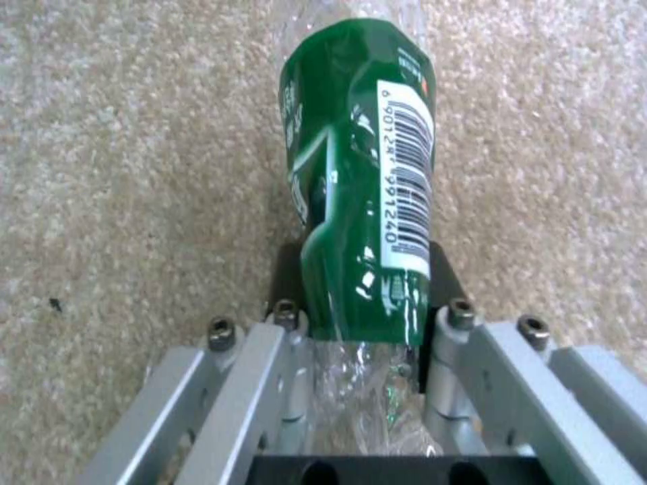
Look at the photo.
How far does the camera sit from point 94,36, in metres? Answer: It's about 0.191 m away.
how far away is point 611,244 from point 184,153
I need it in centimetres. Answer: Roughly 24.3 cm.
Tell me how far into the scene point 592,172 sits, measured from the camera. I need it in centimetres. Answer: 19.7 cm or so.
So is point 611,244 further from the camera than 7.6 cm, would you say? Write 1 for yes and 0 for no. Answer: 1
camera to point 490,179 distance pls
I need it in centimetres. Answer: I'd say 18.9 cm.
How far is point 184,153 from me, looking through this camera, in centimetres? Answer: Roughly 17.9 cm from the viewpoint.
